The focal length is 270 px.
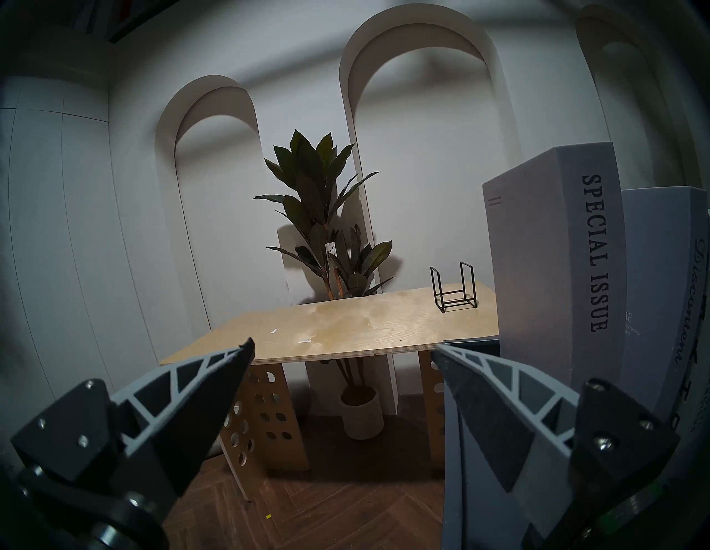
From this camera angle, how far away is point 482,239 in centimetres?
143.7

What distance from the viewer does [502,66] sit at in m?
1.104

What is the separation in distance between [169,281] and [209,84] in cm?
129.9

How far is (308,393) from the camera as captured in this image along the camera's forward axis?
1686mm

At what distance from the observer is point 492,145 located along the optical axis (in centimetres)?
134.3

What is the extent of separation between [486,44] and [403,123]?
0.596m

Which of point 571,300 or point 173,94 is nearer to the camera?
point 571,300

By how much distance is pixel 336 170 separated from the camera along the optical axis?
1.195 m

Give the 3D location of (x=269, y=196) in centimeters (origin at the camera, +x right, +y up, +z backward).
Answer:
(-37.8, 36.4, -125.9)

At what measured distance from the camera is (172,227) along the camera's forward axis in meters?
1.692

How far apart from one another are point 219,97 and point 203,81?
155mm

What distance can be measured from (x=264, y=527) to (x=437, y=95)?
2196mm

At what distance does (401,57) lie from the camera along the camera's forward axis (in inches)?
53.53

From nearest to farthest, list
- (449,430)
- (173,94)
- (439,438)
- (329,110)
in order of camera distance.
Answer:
(449,430) → (439,438) → (329,110) → (173,94)

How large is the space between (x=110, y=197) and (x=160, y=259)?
0.592m

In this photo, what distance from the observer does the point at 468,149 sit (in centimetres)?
137.6

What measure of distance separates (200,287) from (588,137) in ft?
8.182

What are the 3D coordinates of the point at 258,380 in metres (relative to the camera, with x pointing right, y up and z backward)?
(-0.396, -0.467, -1.137)

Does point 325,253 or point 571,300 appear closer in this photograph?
point 571,300

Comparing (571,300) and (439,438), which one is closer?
(571,300)

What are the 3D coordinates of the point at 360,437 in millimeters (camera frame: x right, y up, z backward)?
(59, -848, -1331)

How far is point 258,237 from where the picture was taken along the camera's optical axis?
170.8 cm

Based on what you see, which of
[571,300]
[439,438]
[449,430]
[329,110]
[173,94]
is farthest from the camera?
[173,94]
